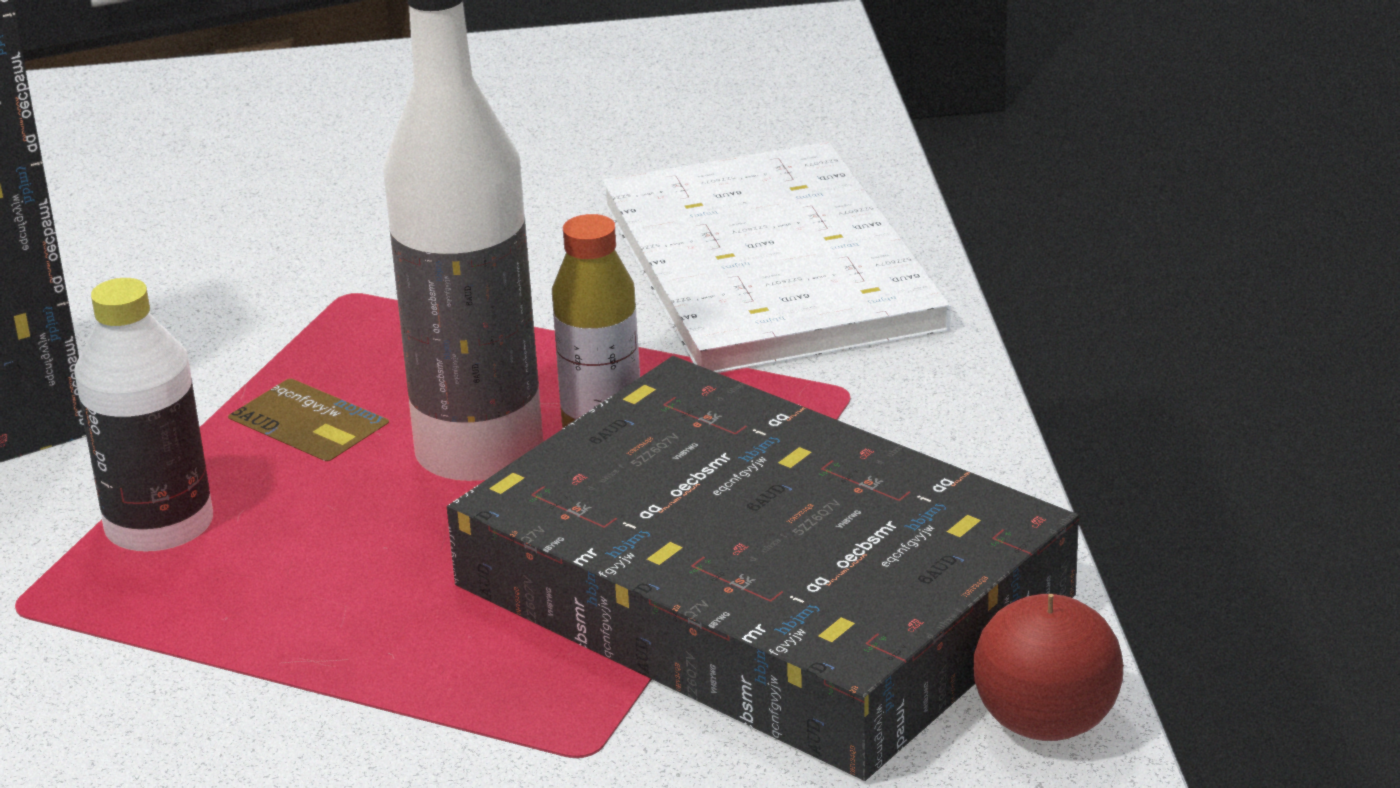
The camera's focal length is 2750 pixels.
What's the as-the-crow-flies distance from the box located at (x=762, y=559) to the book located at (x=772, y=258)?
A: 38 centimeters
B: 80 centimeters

A

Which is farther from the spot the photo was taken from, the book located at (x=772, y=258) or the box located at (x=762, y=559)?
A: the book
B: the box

A

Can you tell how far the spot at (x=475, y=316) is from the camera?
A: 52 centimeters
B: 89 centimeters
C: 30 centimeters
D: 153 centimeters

D

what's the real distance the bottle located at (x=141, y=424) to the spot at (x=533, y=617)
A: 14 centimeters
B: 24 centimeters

B

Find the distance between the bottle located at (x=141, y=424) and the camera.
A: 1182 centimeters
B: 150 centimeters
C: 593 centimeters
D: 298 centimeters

B

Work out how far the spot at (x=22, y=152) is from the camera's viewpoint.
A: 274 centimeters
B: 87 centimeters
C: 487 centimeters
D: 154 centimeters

D

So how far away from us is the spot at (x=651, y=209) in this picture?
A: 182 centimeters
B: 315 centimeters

A

